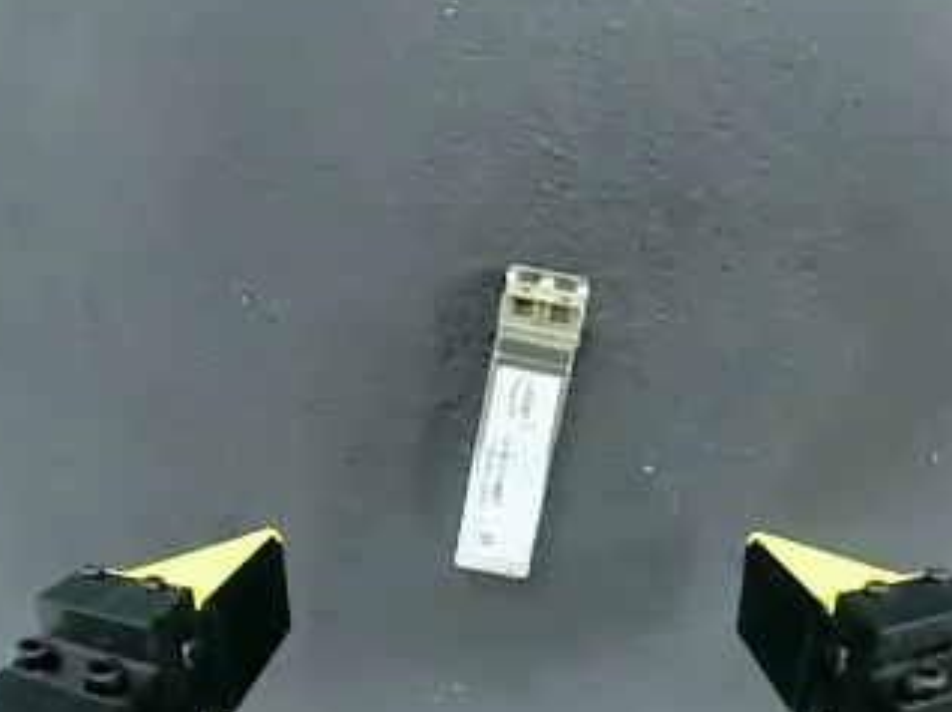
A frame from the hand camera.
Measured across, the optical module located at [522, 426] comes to 0.013m.
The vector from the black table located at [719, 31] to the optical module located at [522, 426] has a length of 0.083m.
